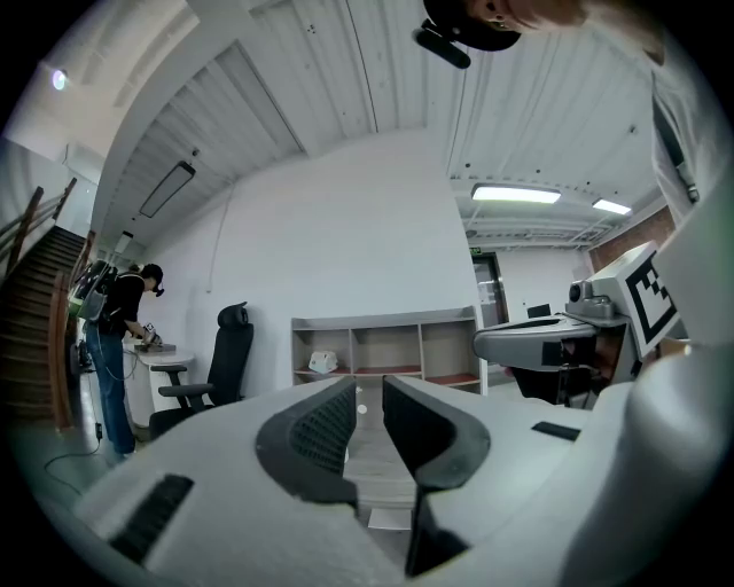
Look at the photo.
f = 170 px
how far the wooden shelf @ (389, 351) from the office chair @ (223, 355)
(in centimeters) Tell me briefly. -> I'd say 103.0 centimeters.
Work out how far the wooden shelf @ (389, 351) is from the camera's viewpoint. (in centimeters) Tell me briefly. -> 83.0 centimeters.
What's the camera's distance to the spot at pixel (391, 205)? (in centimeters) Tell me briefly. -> 100.7 centimeters or so.
